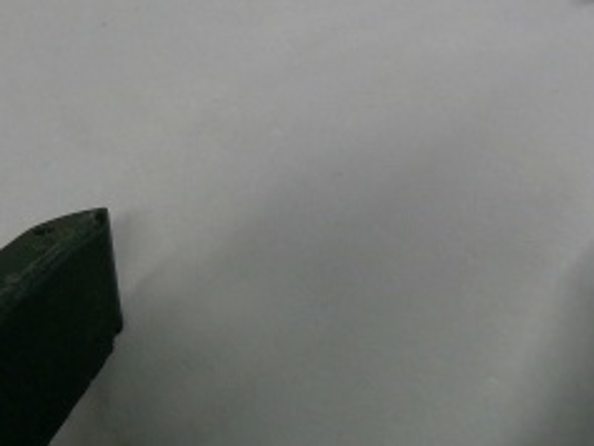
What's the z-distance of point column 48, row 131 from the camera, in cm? approx. 12.0 cm
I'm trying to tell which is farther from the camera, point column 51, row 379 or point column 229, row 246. point column 229, row 246
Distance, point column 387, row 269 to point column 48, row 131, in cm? approx. 7.8 cm
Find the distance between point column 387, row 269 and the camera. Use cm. approx. 10.4 cm
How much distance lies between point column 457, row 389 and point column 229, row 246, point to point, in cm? approx. 4.9 cm
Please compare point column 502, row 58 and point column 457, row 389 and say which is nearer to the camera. point column 457, row 389
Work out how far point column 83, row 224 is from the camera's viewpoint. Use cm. approx. 8.0 cm
